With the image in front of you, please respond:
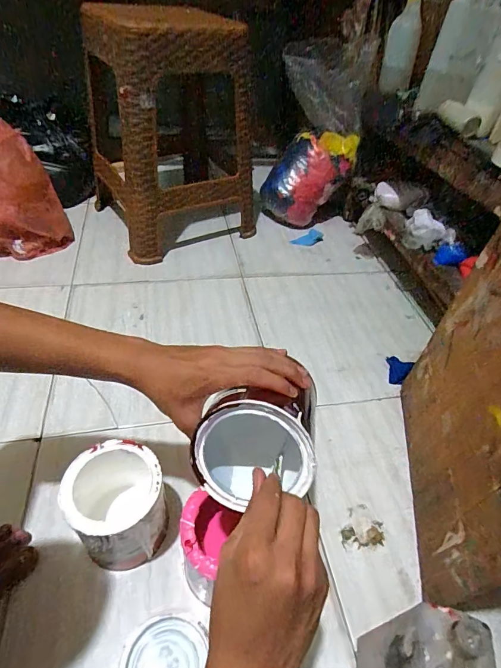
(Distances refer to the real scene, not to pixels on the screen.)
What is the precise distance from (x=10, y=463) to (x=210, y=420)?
0.423 meters

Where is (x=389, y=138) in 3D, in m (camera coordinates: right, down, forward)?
(0.338, -0.476, 0.945)

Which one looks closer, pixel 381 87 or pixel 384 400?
pixel 384 400

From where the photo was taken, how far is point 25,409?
2.134 feet

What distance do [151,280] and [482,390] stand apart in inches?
29.08

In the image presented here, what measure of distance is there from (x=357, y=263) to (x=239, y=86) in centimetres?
54.5

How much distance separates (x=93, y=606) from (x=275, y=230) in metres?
0.948

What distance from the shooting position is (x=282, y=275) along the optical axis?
1010mm

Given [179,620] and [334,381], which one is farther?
[334,381]

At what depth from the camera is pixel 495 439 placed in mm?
423

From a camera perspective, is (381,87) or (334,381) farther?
(381,87)

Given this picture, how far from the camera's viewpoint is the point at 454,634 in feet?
1.014

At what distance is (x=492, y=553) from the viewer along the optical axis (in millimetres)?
380

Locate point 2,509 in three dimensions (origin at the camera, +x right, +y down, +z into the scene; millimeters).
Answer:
(-344, 243, 539)

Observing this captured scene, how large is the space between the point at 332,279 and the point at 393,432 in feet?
1.491

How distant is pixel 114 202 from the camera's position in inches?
43.07

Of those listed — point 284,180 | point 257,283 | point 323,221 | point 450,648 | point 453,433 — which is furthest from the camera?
point 323,221

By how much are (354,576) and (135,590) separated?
0.284 metres

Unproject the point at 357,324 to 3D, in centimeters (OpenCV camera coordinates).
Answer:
(24.6, -2.1, 88.8)

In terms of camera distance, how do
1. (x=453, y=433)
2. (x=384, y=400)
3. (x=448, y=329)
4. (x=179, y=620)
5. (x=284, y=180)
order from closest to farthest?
1. (x=179, y=620)
2. (x=453, y=433)
3. (x=448, y=329)
4. (x=384, y=400)
5. (x=284, y=180)

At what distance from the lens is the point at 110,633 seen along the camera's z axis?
45.1 centimetres

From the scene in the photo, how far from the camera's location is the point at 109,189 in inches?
41.22

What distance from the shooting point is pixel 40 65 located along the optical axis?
944mm
